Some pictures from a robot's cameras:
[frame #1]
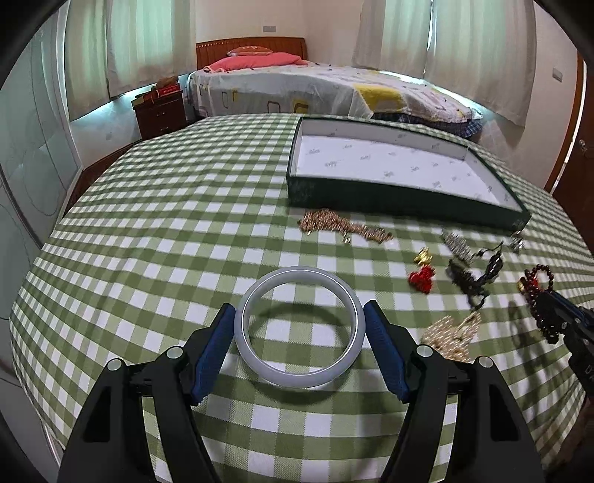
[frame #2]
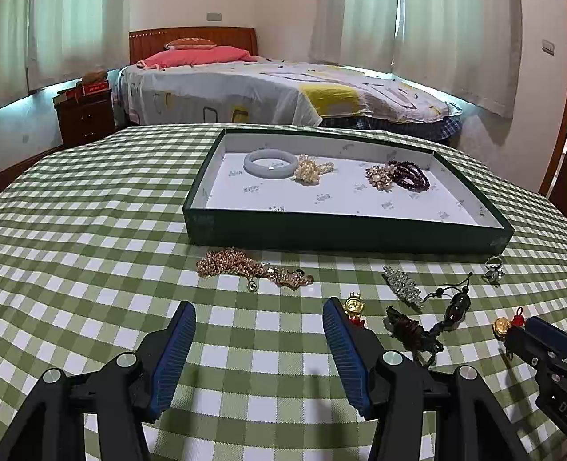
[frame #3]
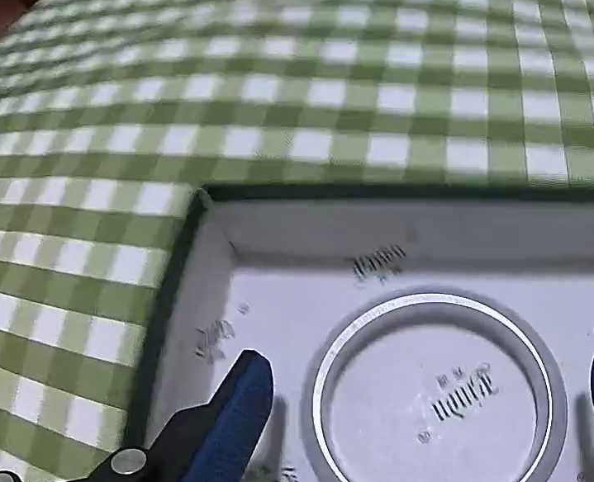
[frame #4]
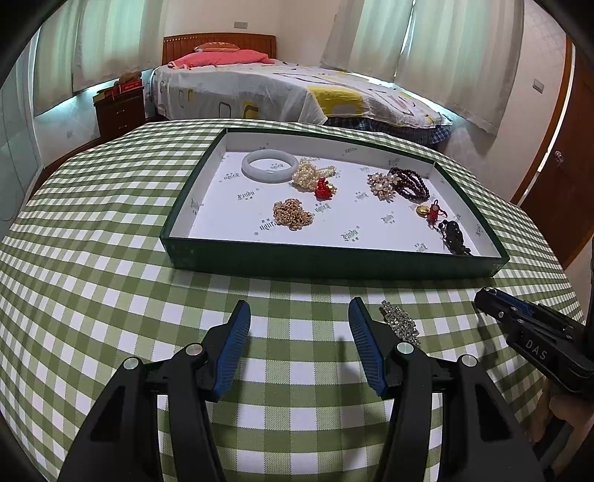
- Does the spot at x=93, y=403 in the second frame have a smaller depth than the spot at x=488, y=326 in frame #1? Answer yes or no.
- yes
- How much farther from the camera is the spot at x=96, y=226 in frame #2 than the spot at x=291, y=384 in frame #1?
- 4.9 inches
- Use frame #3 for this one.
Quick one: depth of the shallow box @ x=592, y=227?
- 4.8 inches
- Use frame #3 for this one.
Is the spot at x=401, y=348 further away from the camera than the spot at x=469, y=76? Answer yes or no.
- no
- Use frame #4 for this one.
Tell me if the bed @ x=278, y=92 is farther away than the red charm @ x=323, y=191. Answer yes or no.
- yes
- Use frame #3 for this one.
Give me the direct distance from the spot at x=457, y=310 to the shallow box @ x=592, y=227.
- 1.8 inches
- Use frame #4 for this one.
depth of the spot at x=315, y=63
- 70.3 inches
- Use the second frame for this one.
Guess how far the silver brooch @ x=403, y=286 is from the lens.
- 7.4 inches
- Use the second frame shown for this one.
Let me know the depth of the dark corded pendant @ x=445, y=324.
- 6.4 inches
